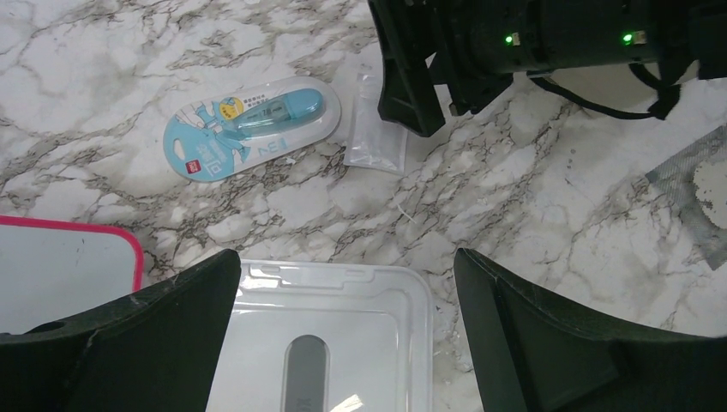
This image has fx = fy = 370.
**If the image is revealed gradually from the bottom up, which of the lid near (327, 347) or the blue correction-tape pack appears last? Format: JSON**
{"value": "the blue correction-tape pack"}

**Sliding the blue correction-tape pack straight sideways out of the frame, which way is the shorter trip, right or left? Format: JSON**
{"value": "left"}

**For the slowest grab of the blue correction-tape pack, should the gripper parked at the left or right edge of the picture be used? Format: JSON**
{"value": "right"}

